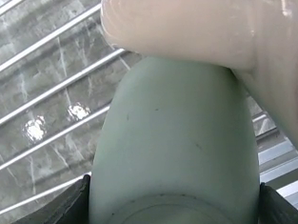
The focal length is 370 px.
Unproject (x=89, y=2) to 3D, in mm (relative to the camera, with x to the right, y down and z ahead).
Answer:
(-35, -66, 238)

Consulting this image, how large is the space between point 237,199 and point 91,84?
0.169 metres

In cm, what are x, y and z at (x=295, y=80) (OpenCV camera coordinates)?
(2.5, -0.5, 6.1)

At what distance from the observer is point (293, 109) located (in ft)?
0.210

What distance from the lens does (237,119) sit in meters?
0.130

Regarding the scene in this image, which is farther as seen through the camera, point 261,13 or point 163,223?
point 163,223

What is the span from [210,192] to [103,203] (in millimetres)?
32

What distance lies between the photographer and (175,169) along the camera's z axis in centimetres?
10.9

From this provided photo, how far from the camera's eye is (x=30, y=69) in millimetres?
258

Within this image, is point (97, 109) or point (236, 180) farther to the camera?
point (97, 109)

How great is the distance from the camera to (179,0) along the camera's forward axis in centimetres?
10.1

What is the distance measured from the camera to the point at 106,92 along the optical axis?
26.0cm

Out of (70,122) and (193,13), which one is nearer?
(193,13)

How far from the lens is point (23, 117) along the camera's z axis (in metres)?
0.273

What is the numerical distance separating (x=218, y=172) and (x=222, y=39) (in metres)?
0.042

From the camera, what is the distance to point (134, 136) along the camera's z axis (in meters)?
0.121

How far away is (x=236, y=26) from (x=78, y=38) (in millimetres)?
178
